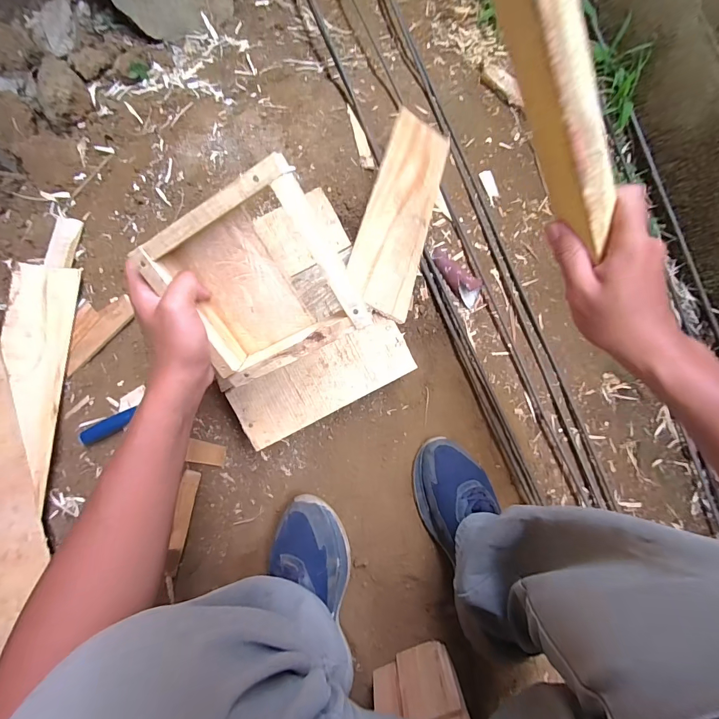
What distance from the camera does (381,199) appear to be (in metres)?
0.502

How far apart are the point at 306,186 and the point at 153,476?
454 millimetres

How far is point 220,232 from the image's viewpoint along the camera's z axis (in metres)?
0.328

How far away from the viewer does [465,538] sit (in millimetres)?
460

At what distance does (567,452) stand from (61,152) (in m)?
0.989

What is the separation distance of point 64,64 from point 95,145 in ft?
0.453

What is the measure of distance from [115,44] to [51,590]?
84.3cm

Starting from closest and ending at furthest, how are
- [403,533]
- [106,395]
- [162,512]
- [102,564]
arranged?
[102,564] → [162,512] → [403,533] → [106,395]

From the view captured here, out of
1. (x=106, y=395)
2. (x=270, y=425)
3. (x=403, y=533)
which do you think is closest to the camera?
(x=270, y=425)

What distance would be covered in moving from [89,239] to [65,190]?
3.71 inches

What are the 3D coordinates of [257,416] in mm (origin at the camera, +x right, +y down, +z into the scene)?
(-129, 72, 466)

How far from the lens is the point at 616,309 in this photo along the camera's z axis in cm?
28.6

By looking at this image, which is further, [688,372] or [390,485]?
[390,485]

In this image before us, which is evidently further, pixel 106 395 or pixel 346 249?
pixel 106 395

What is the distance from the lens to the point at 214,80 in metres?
0.633

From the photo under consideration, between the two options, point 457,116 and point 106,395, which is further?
point 457,116

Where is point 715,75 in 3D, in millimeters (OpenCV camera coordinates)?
(550, -439, 570)

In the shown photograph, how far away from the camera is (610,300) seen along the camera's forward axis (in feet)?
0.940

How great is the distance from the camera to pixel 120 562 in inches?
11.13

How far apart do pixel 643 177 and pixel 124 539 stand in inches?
38.09

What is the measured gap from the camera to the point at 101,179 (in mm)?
620

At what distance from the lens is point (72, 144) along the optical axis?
0.620m

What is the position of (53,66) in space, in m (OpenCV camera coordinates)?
(-0.506, -0.484, 0.609)
